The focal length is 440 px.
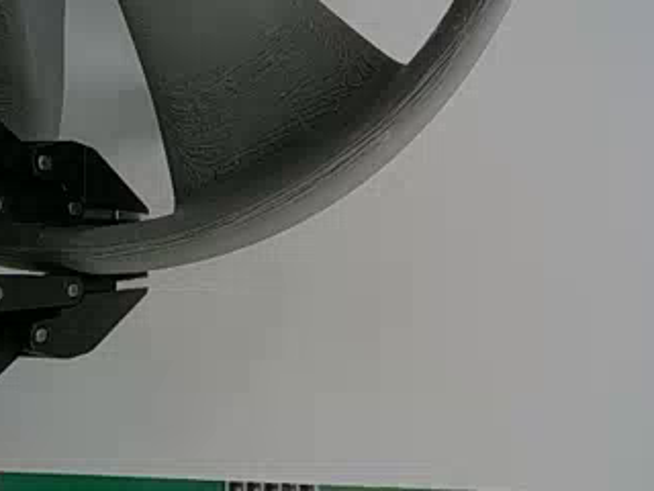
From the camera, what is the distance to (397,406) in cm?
32.4

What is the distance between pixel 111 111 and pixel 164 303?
0.156 metres

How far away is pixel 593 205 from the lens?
0.328 meters

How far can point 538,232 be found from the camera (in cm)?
32.8

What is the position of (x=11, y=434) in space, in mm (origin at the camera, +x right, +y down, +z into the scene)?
(-242, 145, 331)

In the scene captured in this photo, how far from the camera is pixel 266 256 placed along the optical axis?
1.093ft

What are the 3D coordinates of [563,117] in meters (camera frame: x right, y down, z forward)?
(0.178, -0.096, 0.332)

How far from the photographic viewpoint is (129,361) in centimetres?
33.2

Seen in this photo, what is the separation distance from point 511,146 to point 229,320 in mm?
249

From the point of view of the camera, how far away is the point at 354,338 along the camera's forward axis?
1.077 ft

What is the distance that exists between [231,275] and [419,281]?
0.141 meters

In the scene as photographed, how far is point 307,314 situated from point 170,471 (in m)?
0.157

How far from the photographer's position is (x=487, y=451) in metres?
0.321

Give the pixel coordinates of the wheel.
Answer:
(278, 201)

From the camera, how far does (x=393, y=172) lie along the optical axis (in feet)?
1.095
